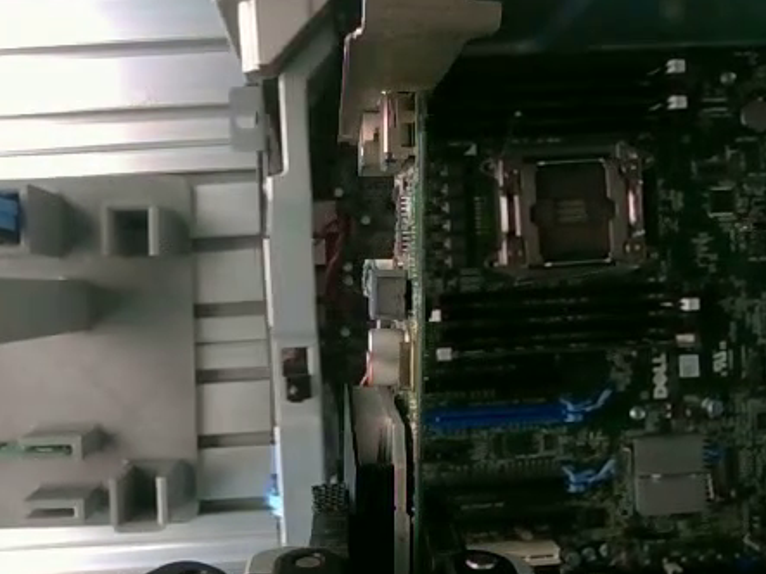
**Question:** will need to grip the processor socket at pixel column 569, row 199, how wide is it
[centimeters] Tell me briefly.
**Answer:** Somewhere near 8.5 cm.

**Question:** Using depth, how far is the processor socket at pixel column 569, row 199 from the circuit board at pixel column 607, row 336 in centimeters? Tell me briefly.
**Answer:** About 8.3 cm.

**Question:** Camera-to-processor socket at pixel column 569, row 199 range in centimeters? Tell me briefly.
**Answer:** I'd estimate 39.7 cm.

